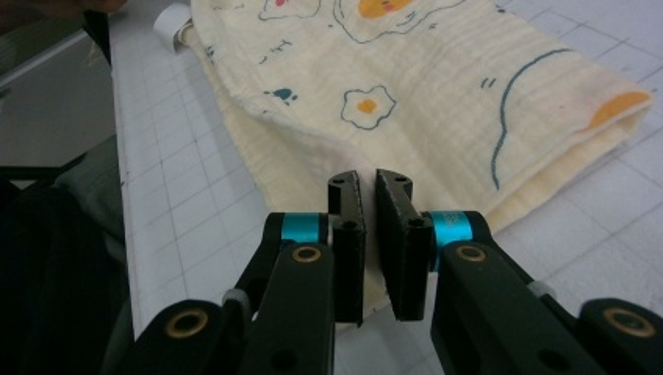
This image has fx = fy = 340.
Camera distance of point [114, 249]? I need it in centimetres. roughly 28.2 cm
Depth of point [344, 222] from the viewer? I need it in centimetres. roughly 8.0 cm
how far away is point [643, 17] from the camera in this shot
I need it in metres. roughly 0.147 m
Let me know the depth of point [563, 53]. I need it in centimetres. roughly 13.0 cm
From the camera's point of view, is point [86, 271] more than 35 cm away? no
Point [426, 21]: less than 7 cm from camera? no
